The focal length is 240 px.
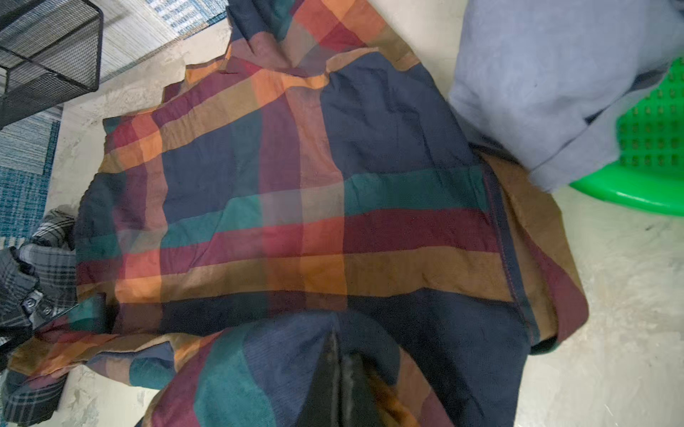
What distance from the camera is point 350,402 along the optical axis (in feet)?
0.201

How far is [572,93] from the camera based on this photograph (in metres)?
0.112

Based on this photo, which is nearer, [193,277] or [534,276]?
[534,276]

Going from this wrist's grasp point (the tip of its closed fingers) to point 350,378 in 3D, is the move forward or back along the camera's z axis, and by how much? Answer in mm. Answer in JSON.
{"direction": "back", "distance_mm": 25}

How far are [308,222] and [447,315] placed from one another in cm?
14.6

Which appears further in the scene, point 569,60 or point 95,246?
point 95,246

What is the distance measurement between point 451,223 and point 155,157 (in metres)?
0.417

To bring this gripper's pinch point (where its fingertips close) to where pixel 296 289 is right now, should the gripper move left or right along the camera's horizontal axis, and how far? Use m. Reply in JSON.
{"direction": "left", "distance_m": 0.041}

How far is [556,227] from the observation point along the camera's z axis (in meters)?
0.173

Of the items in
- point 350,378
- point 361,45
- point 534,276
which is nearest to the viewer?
point 350,378

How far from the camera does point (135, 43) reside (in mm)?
452

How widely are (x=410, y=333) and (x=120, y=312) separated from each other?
405 mm

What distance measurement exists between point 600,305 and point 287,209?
27.0cm

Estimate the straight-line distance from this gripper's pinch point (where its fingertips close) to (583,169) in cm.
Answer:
13.2

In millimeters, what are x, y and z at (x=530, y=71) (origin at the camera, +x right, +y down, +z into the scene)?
(96, -65, 119)

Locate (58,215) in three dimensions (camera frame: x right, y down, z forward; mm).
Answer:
(-507, 9, 435)

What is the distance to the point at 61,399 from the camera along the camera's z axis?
38.8cm

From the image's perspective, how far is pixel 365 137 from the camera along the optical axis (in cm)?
23.7

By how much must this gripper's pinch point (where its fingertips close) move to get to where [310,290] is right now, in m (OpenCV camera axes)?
(-0.026, 0.024, 0.145)

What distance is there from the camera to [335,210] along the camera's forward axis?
0.786ft

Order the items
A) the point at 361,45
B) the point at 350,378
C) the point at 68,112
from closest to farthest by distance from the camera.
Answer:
the point at 350,378 < the point at 361,45 < the point at 68,112

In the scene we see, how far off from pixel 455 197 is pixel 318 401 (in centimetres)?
18.0

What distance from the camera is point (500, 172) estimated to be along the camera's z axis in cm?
18.6

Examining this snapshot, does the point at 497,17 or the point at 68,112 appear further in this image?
the point at 68,112

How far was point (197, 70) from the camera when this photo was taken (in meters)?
0.359

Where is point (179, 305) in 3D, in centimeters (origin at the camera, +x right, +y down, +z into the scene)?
(-20.4, 11.3, 30.7)

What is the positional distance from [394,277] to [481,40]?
164 millimetres
